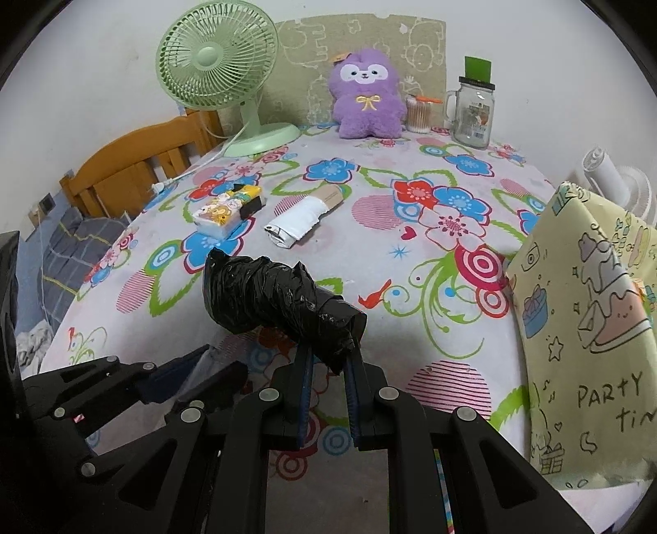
Input: For this image, is the spot at pixel 220,286 less than 20cm away from the camera?
Output: yes
Input: Estimate how far from the lens the spot at pixel 176,116 is. Use centimeters. Roughly is fine.
Output: ~50cm
Input: Of the spot at pixel 304,329 and the spot at pixel 368,391, is the latter farther from the camera?
Output: no
Input: Range to the spot at pixel 345,88, in centimeters? Roughly is fine.
Output: ~37cm
Input: Tell me the distance from the viewpoint to the spot at pixel 149,185. Use centimeters. Roughly is fine.
Output: ~65cm
